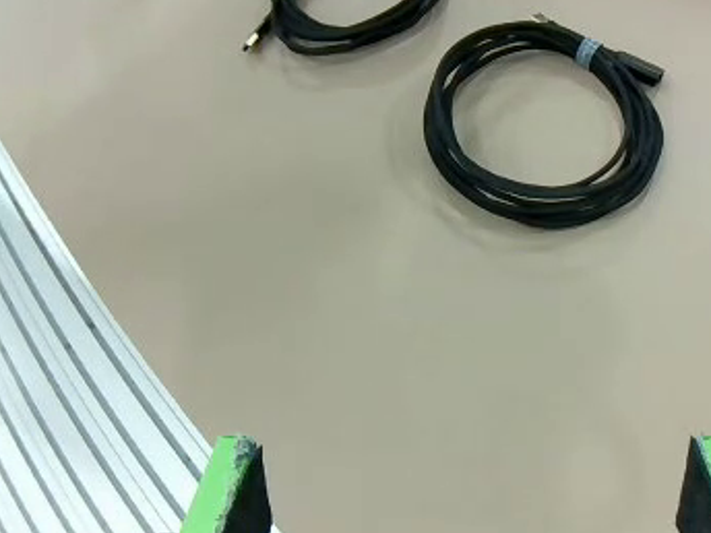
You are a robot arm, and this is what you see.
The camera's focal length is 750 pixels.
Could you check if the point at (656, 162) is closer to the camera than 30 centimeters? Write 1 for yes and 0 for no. 0
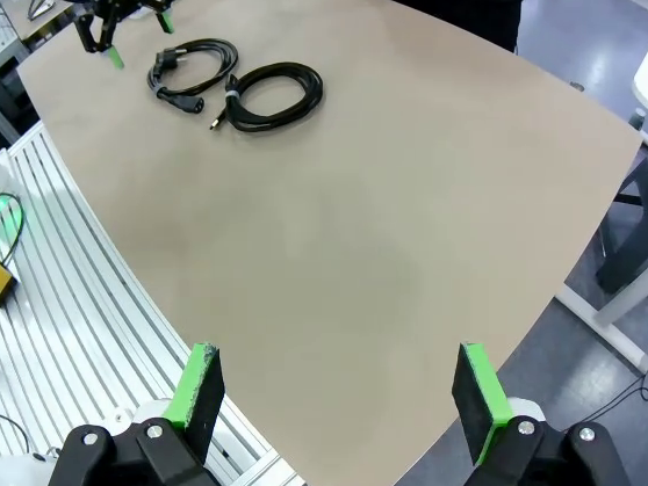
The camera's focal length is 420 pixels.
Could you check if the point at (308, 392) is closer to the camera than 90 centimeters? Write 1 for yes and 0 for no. 1
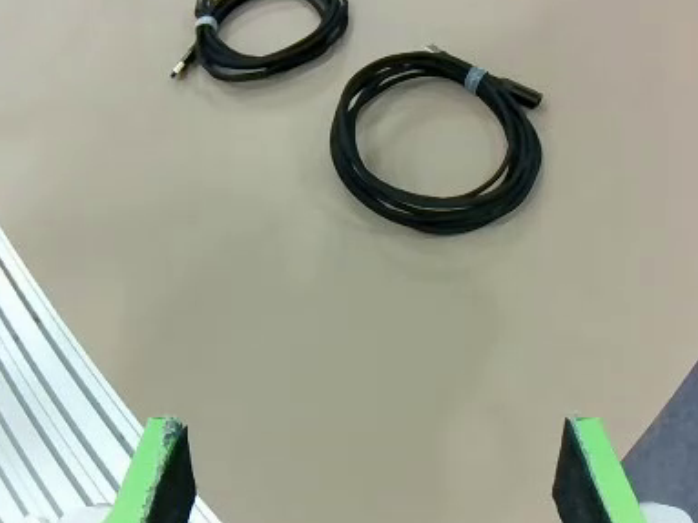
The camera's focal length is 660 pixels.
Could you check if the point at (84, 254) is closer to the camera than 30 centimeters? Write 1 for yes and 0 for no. 0
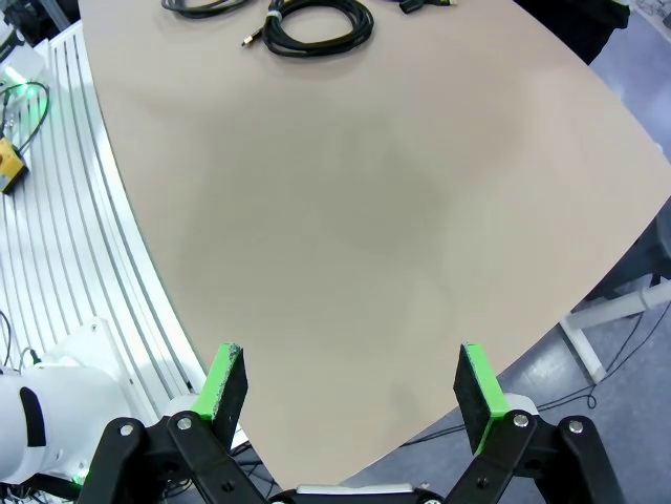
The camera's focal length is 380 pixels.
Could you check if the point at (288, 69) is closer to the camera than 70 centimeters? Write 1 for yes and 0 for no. 1
